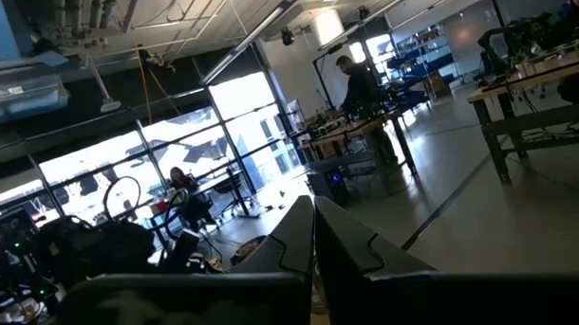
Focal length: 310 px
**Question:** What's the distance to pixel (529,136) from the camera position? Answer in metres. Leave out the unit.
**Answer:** 2.687

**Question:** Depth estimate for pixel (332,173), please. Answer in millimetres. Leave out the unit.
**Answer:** 3727

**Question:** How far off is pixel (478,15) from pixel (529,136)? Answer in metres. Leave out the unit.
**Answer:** 3.067

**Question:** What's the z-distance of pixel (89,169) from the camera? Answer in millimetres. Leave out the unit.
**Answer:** 3934

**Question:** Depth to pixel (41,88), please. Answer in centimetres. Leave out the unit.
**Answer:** 320.7

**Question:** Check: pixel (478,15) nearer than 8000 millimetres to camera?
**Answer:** yes

